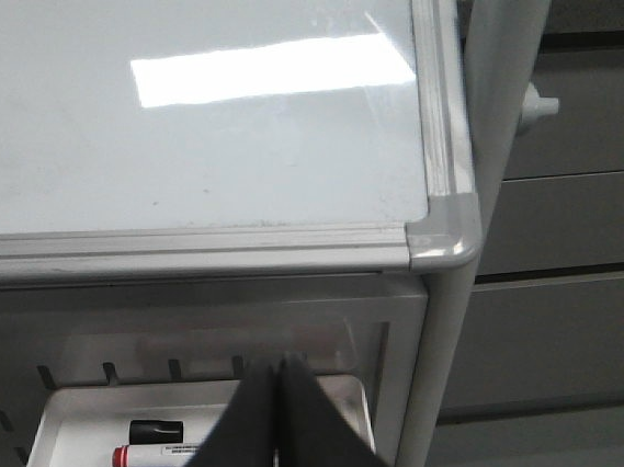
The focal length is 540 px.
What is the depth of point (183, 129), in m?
0.240
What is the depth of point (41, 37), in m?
0.245
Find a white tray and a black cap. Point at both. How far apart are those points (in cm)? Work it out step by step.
White tray: at (83, 424), depth ≈ 34.2 cm
Black cap: at (145, 432), depth ≈ 33.7 cm
Gap in the image plane ≈ 4.0 cm
Depth gap = 34.2 - 33.7 = 0.5 cm
Total distance = √(gap in the image plane² + depth gap²) = √(4.0² + 0.5²) = 4.0 cm
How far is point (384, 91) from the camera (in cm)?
24.2
